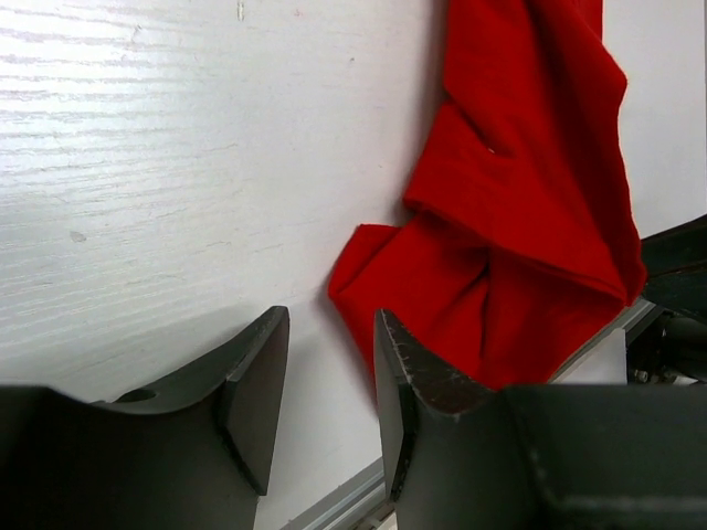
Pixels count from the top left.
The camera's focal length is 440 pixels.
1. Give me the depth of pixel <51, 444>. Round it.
4 cm
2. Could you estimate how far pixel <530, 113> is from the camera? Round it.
22 cm
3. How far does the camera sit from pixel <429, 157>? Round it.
21 cm
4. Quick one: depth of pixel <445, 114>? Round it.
22 cm
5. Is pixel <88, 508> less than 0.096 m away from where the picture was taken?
yes
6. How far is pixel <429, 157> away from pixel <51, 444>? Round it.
20 cm
